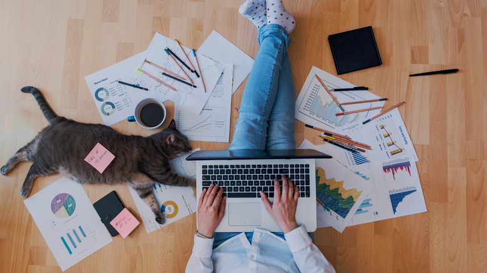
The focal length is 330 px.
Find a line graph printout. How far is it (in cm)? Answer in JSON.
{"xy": [168, 63], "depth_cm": 121.8}
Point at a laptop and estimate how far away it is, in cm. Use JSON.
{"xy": [255, 180], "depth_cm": 98.8}
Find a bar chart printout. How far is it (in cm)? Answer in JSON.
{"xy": [67, 221], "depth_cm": 117.2}
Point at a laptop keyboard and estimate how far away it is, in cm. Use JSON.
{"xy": [255, 179], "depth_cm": 98.8}
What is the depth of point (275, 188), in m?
0.974
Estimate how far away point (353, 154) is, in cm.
117.5
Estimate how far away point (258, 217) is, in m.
0.994
